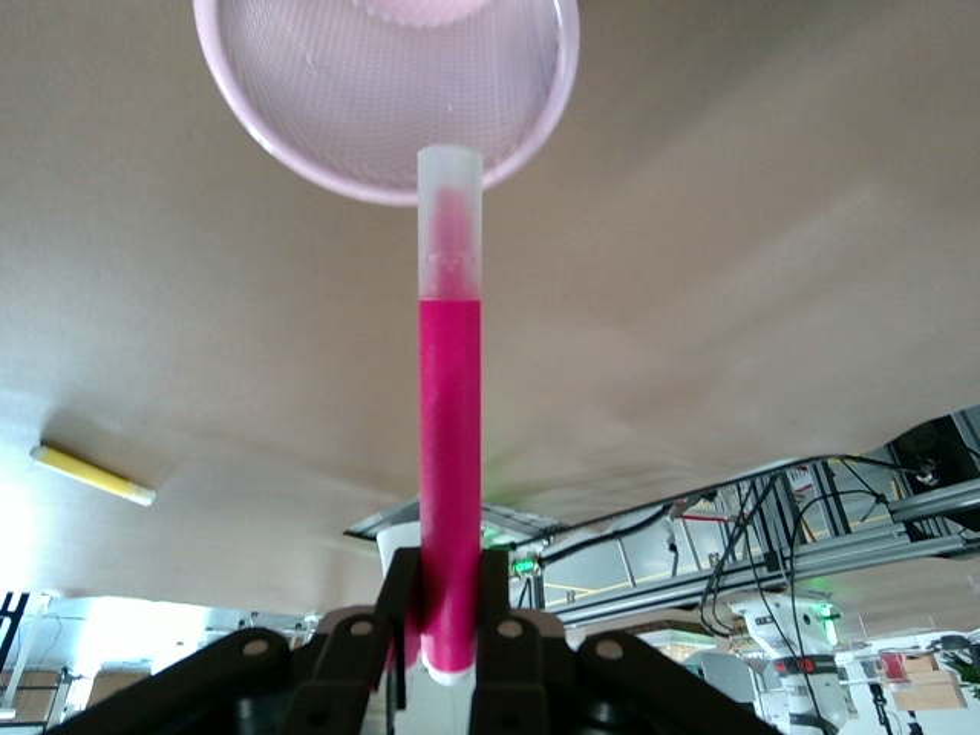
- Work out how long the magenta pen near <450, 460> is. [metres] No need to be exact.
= 0.13
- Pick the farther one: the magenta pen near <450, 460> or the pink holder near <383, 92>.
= pink holder
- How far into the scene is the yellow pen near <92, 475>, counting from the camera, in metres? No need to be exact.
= 0.56
